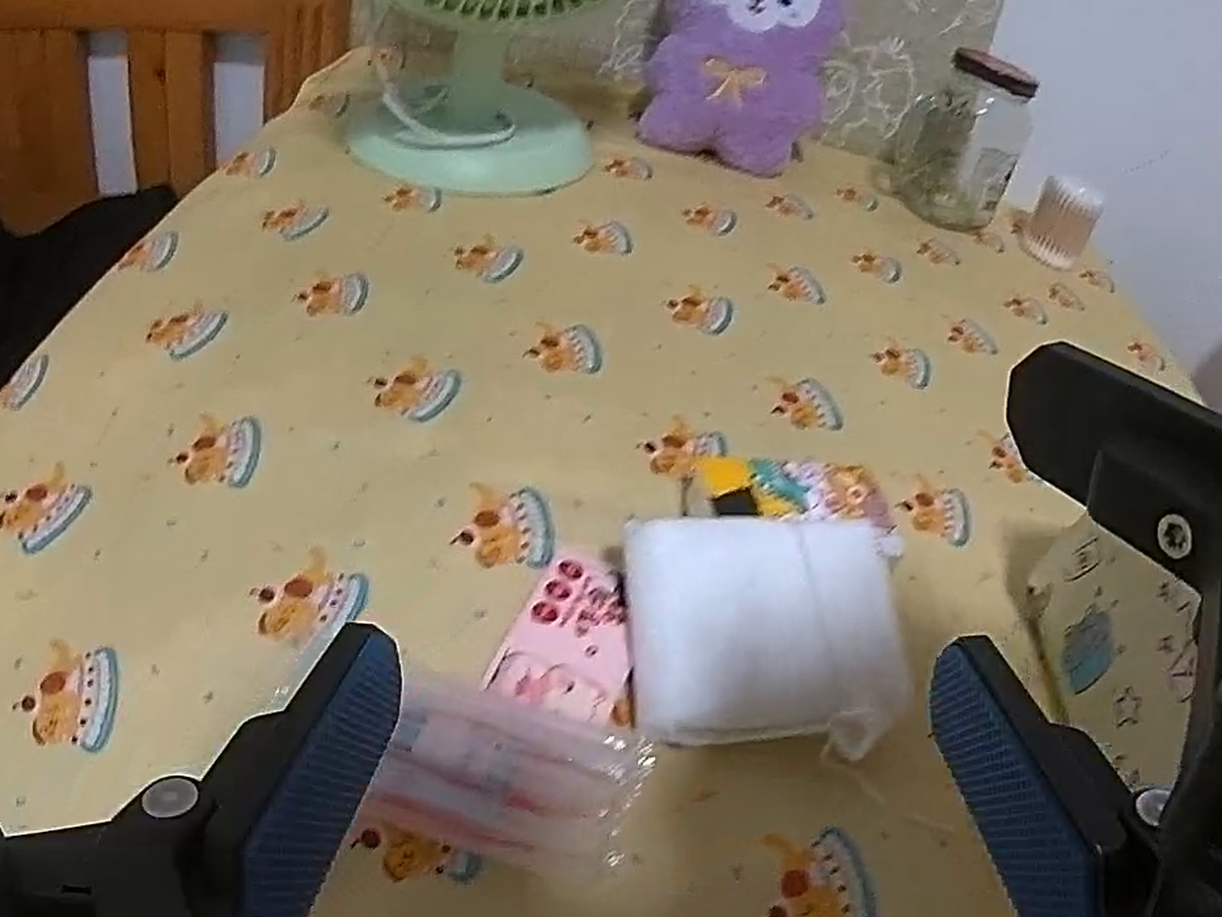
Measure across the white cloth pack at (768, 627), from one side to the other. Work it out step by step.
True size: about 7.0 cm
Edges: (768, 519), (768, 738)
Size in the image = 738 - 519 = 219 px
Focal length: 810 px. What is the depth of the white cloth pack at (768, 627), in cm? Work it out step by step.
Distance from the camera = focal length * true size / size in the image = 810 * 7.0 / 219 = 25.9 cm
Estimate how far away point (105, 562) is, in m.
0.23
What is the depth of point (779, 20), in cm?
53.8
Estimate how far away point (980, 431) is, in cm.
40.4
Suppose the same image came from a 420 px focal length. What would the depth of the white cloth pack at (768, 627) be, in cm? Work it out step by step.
Distance from the camera = focal length * true size / size in the image = 420 * 7.0 / 219 = 13.4 cm
